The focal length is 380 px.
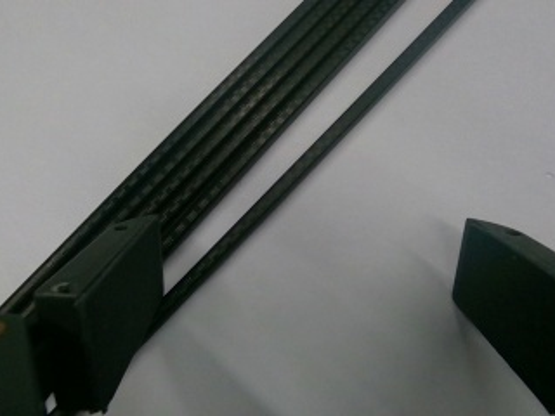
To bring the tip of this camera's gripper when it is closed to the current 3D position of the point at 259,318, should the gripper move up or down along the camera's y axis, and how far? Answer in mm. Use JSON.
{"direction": "down", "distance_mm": 24}

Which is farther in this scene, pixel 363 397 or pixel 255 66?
pixel 255 66

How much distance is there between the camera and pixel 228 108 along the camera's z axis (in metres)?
0.127

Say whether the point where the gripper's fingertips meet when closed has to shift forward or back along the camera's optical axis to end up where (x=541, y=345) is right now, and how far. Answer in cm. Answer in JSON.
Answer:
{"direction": "back", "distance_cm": 4.6}

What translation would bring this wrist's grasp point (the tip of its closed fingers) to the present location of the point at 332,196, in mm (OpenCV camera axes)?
(10, -10, 5)

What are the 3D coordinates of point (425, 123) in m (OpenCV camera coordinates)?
(0.050, -0.029, 0.129)

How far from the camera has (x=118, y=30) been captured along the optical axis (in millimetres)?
147

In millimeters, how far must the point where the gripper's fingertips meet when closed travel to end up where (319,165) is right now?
23

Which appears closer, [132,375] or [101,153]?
[132,375]

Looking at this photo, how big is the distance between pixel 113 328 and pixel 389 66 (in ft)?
0.408

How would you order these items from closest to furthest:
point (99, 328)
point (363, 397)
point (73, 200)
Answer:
point (99, 328) < point (363, 397) < point (73, 200)

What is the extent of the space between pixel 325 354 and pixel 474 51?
0.123 m

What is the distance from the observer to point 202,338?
101 mm

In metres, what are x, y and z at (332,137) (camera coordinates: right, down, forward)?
(0.018, -0.023, 0.126)

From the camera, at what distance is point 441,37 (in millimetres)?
145

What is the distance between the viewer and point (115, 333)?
6.8 centimetres

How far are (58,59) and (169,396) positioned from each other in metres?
0.126

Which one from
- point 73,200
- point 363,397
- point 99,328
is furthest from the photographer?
point 73,200

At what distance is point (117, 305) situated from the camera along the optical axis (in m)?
0.068

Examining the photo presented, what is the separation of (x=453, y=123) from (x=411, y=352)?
7.7 centimetres

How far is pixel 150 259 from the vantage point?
3.22 inches

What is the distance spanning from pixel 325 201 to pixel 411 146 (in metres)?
0.036

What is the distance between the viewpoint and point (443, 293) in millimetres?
106

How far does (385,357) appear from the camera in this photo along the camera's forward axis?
0.327ft

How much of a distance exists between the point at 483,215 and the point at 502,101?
4.6 centimetres

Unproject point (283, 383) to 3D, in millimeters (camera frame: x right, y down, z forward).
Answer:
(2, 45, 97)
